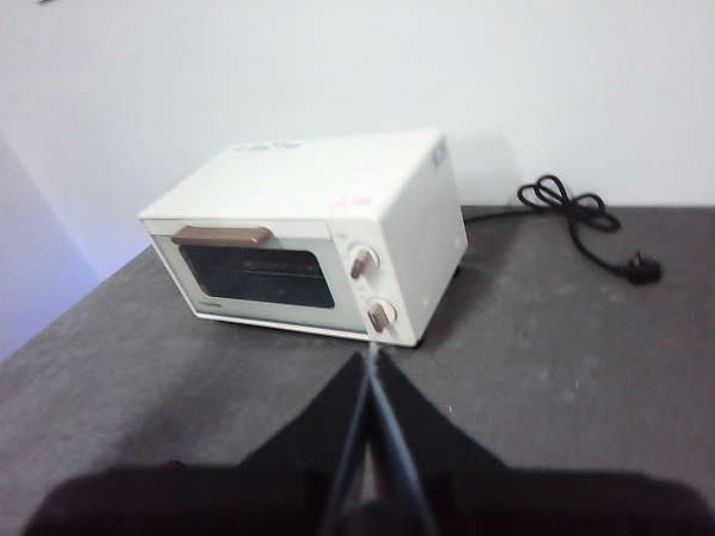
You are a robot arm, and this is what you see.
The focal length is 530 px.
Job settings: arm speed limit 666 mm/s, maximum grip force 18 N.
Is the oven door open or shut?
Shut
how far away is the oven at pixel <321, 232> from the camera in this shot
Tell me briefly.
Approximately 566 mm.
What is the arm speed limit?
The arm speed limit is 666 mm/s.
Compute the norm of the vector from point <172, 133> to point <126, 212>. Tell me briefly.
roughly 348 mm
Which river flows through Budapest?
The Danube
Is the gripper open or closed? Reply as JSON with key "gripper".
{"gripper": "closed"}
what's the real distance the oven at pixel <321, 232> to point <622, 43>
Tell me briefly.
Approximately 438 mm.
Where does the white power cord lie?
The cord is black; it's on the right, near the wall.
